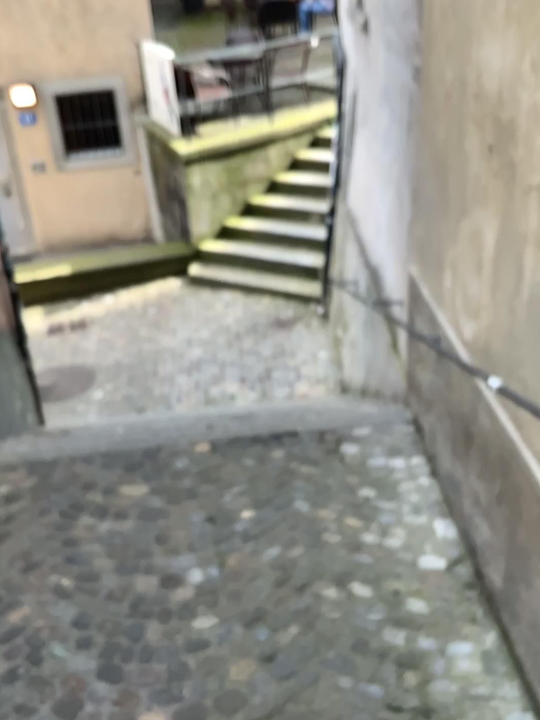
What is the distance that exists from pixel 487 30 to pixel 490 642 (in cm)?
198

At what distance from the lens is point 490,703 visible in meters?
2.63

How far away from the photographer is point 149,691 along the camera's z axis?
2.76 m

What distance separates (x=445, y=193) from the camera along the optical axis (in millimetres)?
3210

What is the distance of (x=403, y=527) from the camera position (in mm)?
3409

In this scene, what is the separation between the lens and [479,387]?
295cm

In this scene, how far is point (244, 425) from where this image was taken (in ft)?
13.7

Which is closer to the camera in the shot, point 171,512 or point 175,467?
point 171,512

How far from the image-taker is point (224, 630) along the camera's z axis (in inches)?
117

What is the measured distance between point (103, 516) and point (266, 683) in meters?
1.18

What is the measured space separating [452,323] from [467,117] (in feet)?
2.72

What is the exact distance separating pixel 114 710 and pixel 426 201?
2345mm

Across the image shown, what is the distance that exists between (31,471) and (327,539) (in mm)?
1510

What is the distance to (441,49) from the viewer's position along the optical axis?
10.1 feet

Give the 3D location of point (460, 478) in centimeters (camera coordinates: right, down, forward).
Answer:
(76, 47, 333)

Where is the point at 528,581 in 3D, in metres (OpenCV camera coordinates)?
(0.76, 0.65, 2.49)

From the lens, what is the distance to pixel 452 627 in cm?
292

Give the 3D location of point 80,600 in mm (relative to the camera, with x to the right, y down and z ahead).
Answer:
(-723, 916, 3151)

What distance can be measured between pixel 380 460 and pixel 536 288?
5.46ft
